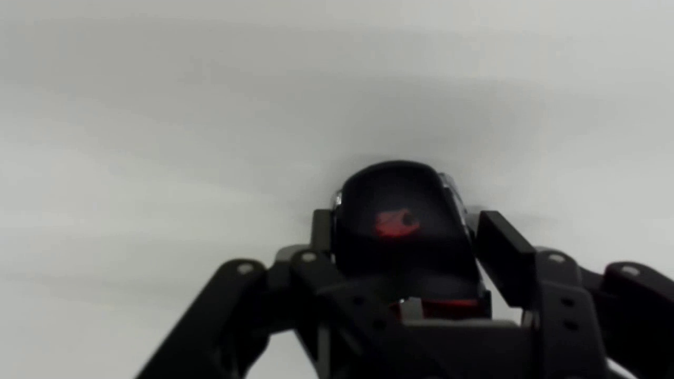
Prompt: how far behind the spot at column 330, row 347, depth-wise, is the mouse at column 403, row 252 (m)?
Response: 0.037 m

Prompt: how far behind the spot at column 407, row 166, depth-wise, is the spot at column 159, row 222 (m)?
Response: 0.036 m

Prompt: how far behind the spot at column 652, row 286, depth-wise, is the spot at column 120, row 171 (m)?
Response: 0.069 m

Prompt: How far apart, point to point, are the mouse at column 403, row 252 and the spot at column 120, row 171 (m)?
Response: 0.131 m

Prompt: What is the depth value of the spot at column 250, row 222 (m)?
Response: 0.180 m

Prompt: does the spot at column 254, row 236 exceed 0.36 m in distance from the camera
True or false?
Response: false

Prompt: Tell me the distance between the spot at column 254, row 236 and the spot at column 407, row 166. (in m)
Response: 0.081 m

